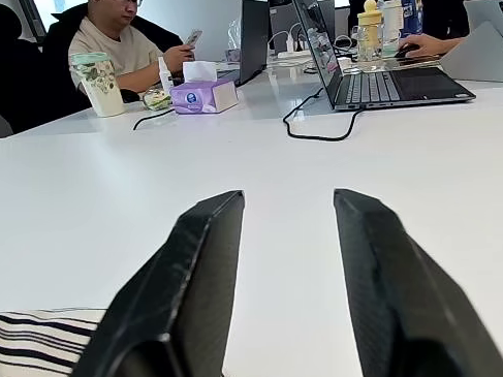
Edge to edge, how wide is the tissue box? 6.9 cm wide.
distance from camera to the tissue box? Estimated at 71.5 cm.
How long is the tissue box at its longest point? Approximately 15.0 cm.
